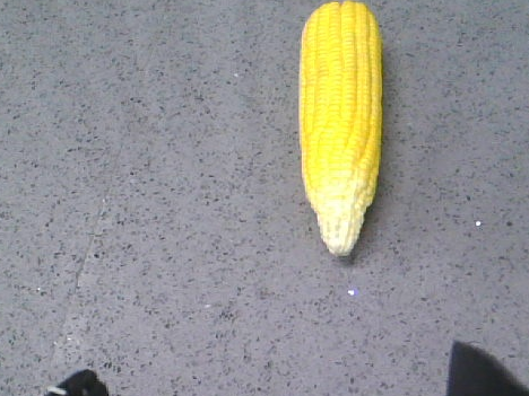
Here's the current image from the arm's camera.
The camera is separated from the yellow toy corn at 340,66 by 326 mm.
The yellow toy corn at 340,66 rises 46 mm from the table.
